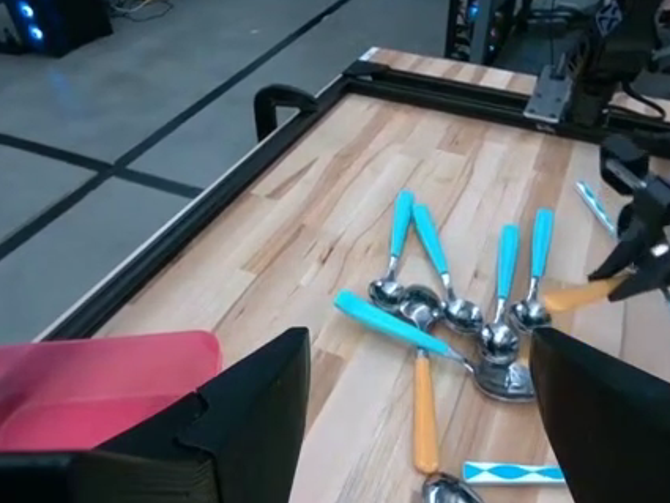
Find the real distance, not the image one, between the spot at (79,213) and the spot at (391,33). Reply in plain English. -> roughly 2.20 m
Check whether the distance from the camera to the spot at (104,120) is below 4.2 m. -> yes
Estimate depth: the spot at (19,383). Reply in plain English. -> Approximately 0.40 m.
Which is farther away in this picture, the spot at (144,131) or the spot at (620,443)? Reply in plain English. -> The spot at (144,131) lies farther out.
Depth estimate for the spot at (52,164), please. Reply in plain English. -> 2.26 m from the camera.
Find the distance between the spot at (391,33) and the camera. Reply in plain English. -> Somewhere near 3.25 m.
